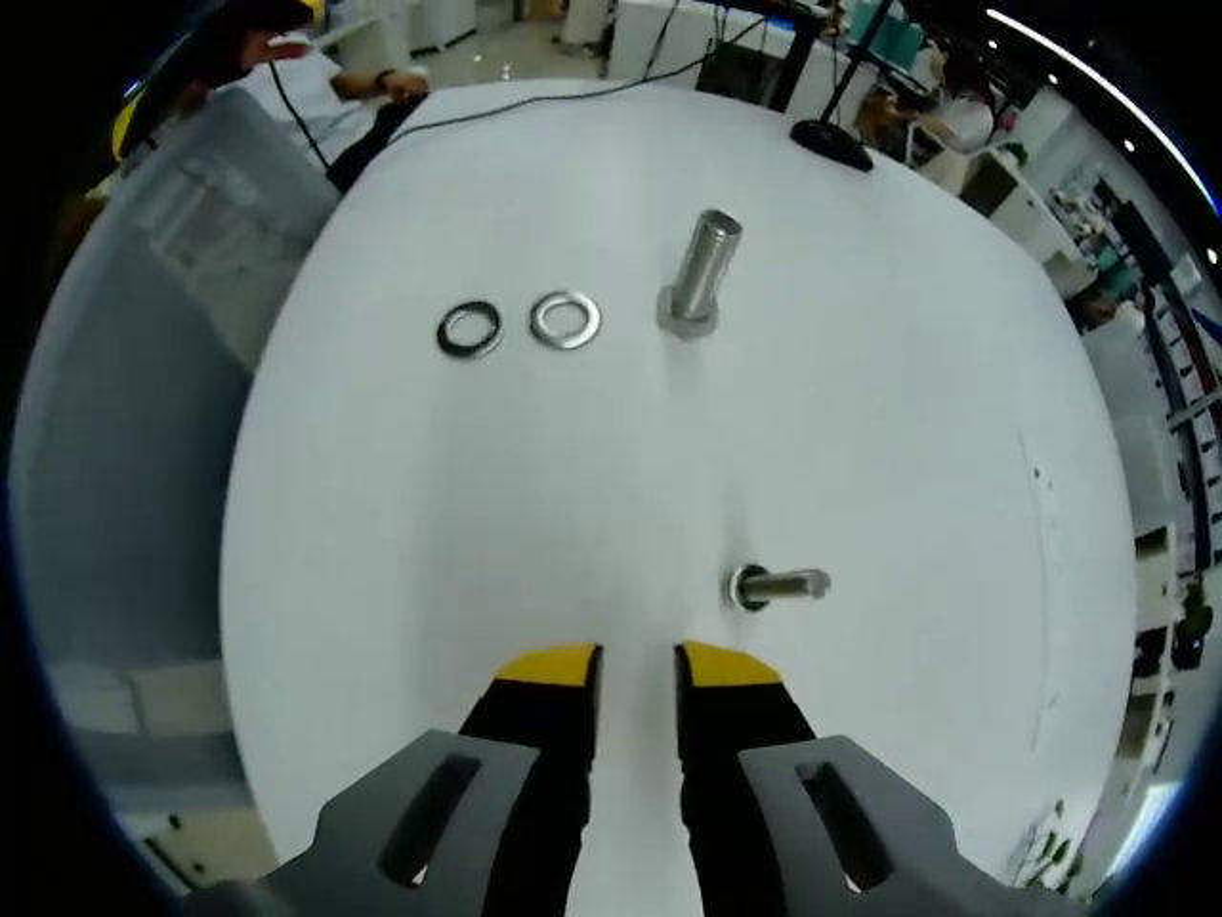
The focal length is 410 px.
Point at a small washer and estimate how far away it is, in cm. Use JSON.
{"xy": [566, 342], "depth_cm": 18.4}
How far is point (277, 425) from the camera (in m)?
0.154
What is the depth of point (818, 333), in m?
0.209
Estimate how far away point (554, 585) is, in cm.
15.2
